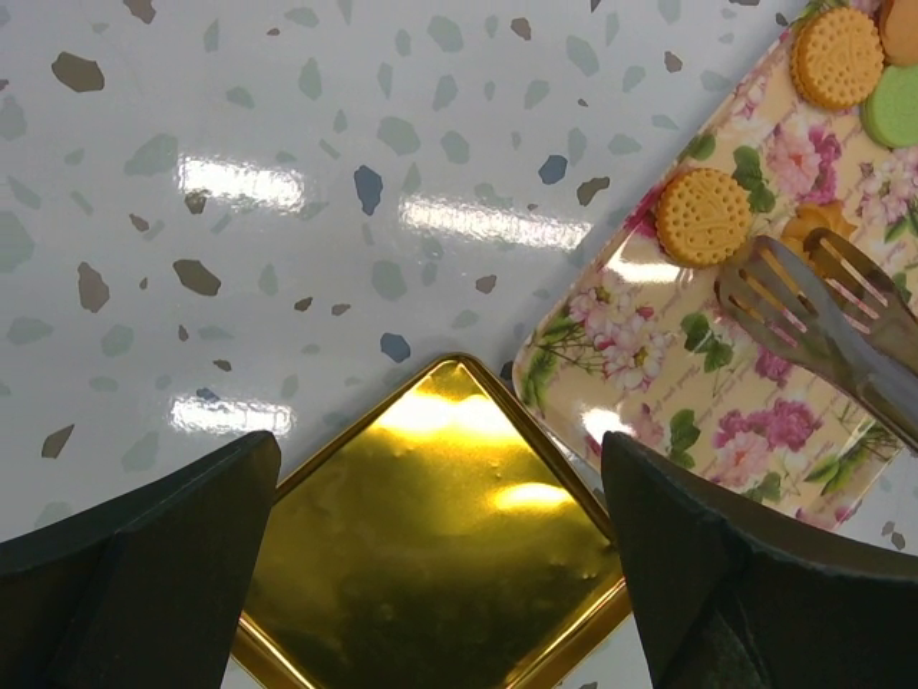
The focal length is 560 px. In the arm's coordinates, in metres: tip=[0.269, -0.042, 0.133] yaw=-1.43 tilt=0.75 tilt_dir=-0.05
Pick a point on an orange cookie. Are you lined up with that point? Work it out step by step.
Orange cookie: pixel (703, 211)
Where the gripper would land if it went straight down: (402, 374)
Offset right in the picture ≈ 0.145 m
Offset up in the picture ≈ 0.079 m
Picture right, in the arm's axes = (cos(yaw), sin(yaw)) = (cos(-1.43), sin(-1.43)) = (0.140, -0.990)
Picture up, in the arm's axes = (-sin(yaw), cos(yaw)) = (0.990, 0.140)
Move = offset right × picture right + offset up × picture up = 0.145 × (0.140, -0.990) + 0.079 × (0.990, 0.140) = (0.099, -0.132) m
New position = tip + move = (0.269, -0.042) + (0.099, -0.132) = (0.368, -0.174) m
Length of the move = √(0.099² + (-0.132)²) = 0.165 m
Lined up (within 0.02 m)? 0.165 ≥ 0.02, so no
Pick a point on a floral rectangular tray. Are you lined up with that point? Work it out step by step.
Floral rectangular tray: pixel (636, 355)
Where the gripper would land if it went straight down: (402, 374)
Offset right in the picture ≈ 0.118 m
Offset up in the picture ≈ 0.008 m
Picture right, in the arm's axes = (cos(yaw), sin(yaw)) = (cos(-1.43), sin(-1.43)) = (0.140, -0.990)
Picture up, in the arm's axes = (-sin(yaw), cos(yaw)) = (0.990, 0.140)
Move = offset right × picture right + offset up × picture up = 0.118 × (0.140, -0.990) + 0.008 × (0.990, 0.140) = (0.024, -0.116) m
New position = tip + move = (0.269, -0.042) + (0.024, -0.116) = (0.293, -0.158) m
Length of the move = √(0.024² + (-0.116)²) = 0.118 m
Lined up (within 0.02 m)? 0.118 ≥ 0.02, so no
